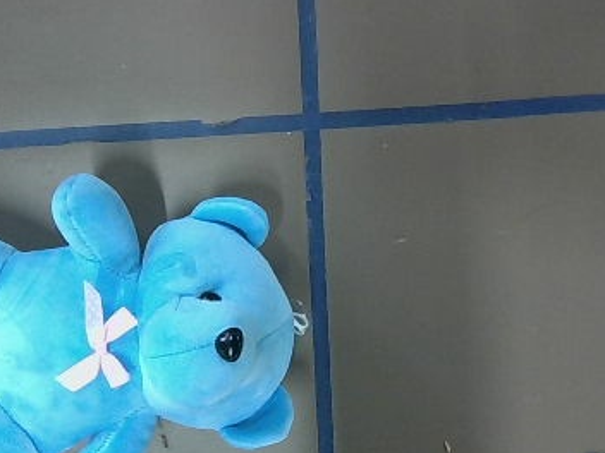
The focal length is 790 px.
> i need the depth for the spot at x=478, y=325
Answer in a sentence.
Relative to the camera, the spot at x=478, y=325 sits at a depth of 48.1 centimetres.
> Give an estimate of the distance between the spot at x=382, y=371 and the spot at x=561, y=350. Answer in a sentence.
The spot at x=561, y=350 lies at a distance from the spot at x=382, y=371 of about 10.9 centimetres.
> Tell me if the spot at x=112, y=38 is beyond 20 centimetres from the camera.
Yes.
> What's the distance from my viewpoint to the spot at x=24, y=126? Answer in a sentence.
The distance from the camera to the spot at x=24, y=126 is 46.3 centimetres.
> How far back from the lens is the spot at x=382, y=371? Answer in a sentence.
The distance between the camera and the spot at x=382, y=371 comes out to 48.2 centimetres.
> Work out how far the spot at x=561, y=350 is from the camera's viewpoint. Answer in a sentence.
Looking through the camera, the spot at x=561, y=350 is about 48.4 centimetres away.
